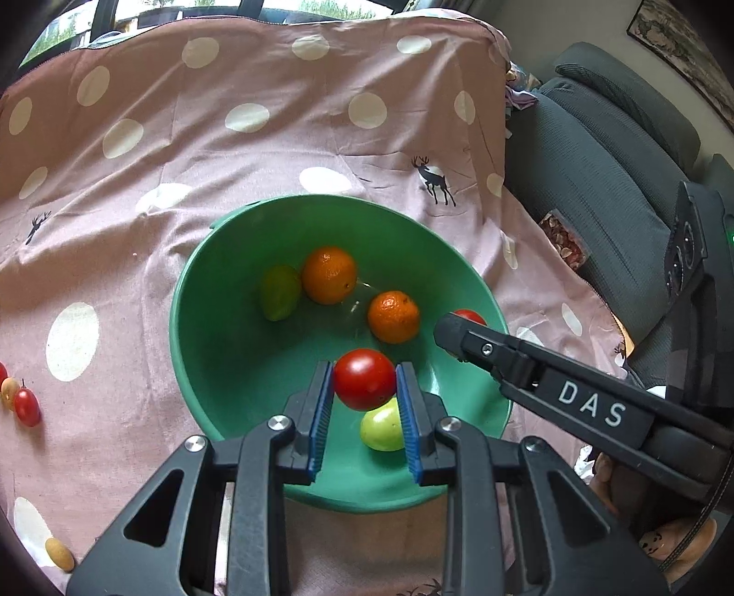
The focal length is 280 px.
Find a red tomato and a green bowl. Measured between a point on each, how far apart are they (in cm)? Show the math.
Red tomato: at (365, 381), depth ≈ 11.4 cm
Green bowl: at (238, 365), depth ≈ 17.1 cm
Offset across the image ≈ 8.7 cm
Depth offset = 17.1 - 11.4 = 5.7 cm
Total distance = √(offset across the image² + depth offset²) = √(8.7² + 5.7²) = 10.4 cm
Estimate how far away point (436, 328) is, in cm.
14.3
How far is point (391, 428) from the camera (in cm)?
15.9
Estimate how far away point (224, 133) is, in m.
0.311
